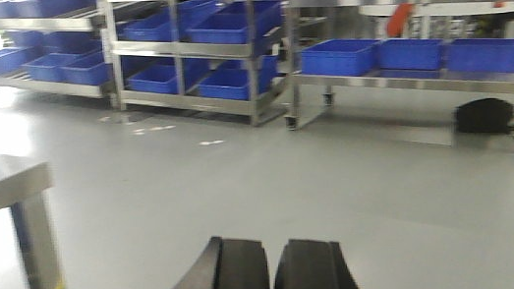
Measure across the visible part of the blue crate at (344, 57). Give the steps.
Actual size ≈ 52.1 cm
Edge pixels: (302, 57), (376, 57)
Size in pixels = 376 - 302 = 74 px
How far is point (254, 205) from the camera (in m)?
2.23
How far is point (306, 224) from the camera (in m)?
2.03
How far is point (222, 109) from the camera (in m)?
3.54
